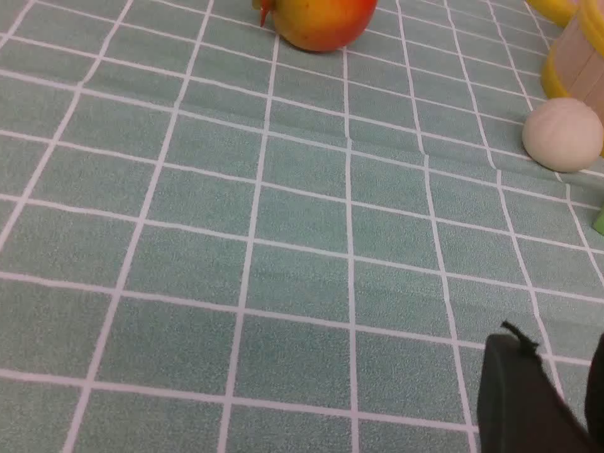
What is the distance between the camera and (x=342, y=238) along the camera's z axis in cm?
27.2

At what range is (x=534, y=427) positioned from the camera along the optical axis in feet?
0.269

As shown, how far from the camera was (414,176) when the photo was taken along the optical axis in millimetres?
320

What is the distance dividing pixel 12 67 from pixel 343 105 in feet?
0.588

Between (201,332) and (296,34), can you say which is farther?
(296,34)

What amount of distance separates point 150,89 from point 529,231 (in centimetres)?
22.2

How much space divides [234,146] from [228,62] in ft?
0.261

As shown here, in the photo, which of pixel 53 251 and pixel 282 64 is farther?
pixel 282 64

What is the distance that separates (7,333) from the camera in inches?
7.92

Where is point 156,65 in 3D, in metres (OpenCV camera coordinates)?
(-0.082, -0.091, 0.330)

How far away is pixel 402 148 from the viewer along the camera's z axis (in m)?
0.336

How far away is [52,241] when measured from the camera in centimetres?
23.1

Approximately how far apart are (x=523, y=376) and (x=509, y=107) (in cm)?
35.1

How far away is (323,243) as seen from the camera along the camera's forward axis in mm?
266

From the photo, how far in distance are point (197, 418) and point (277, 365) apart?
3.6 cm

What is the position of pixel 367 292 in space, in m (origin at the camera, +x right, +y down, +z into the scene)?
(0.029, 0.030, 0.253)

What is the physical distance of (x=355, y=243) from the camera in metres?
0.272

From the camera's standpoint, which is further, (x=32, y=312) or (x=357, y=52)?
(x=357, y=52)

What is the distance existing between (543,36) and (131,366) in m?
0.476

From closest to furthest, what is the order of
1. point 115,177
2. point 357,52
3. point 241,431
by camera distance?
point 241,431 → point 115,177 → point 357,52

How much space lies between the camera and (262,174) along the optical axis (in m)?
0.289

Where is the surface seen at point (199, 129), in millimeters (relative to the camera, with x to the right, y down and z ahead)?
(-53, -50, 300)

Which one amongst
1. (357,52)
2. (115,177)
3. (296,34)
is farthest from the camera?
(357,52)
